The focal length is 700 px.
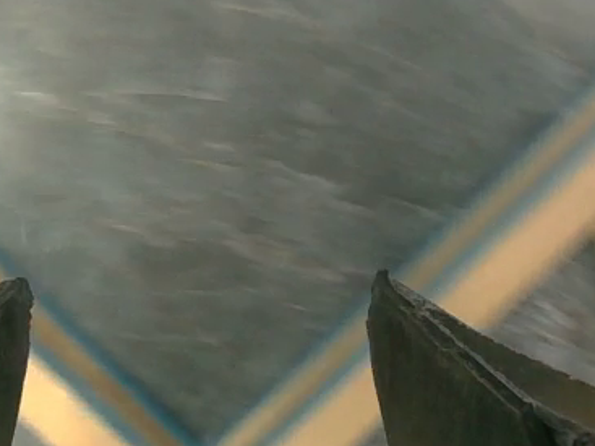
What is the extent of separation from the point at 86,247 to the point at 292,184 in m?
0.059

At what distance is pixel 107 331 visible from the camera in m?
0.193

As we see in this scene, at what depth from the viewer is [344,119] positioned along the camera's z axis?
0.192 metres

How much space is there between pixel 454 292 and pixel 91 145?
10.4 cm

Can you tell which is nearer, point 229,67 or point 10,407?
point 10,407

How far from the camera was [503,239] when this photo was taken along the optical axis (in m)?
0.189

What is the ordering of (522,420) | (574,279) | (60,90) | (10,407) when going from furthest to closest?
1. (574,279)
2. (60,90)
3. (10,407)
4. (522,420)

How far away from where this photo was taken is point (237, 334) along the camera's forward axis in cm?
19.8

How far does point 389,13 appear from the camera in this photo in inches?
7.45

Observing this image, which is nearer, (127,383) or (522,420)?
(522,420)

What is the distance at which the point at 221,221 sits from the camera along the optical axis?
0.631 ft

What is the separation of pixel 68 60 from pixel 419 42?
9.4 centimetres

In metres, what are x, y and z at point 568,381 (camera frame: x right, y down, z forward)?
(0.035, 0.021, 0.097)

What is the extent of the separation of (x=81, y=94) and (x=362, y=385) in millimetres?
109

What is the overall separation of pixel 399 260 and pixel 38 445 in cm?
11.6

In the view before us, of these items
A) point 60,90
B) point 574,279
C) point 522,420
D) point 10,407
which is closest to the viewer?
point 522,420

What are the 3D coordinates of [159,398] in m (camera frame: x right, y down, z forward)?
(-0.040, 0.050, 0.198)

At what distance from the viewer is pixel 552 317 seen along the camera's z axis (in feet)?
0.679

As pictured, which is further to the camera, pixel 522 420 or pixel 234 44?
pixel 234 44

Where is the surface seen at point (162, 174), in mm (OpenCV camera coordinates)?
(-37, -13, 189)

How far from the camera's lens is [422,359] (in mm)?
116

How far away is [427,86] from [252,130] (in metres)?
0.048

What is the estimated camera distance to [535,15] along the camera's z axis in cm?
19.4
